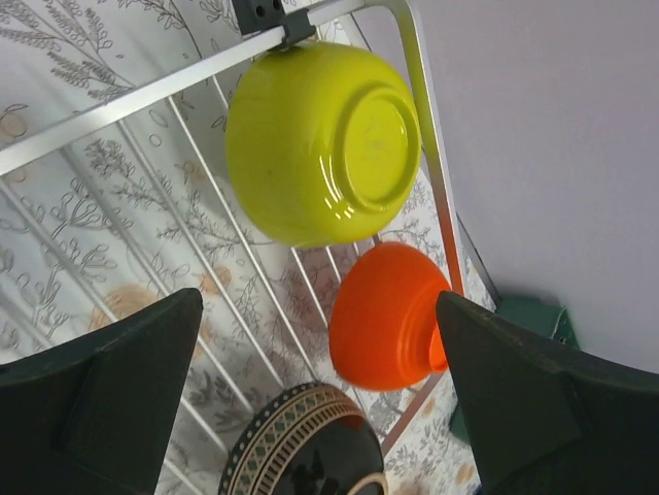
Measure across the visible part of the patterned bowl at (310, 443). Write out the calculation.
True span ≈ 8.5 cm
Opposite edges: (239, 438), (377, 438)
Span in pixels = 377 − 239 = 138 px
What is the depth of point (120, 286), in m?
0.21
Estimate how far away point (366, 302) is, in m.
0.26
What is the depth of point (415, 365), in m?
0.26
